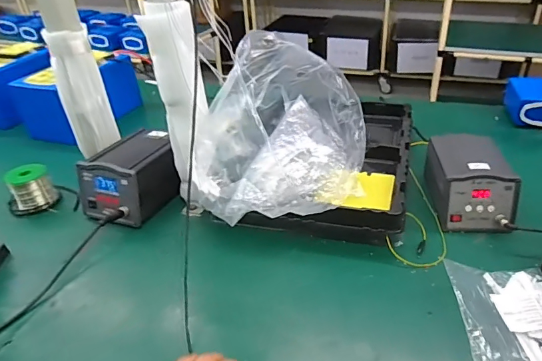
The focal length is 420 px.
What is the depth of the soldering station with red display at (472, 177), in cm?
79.8
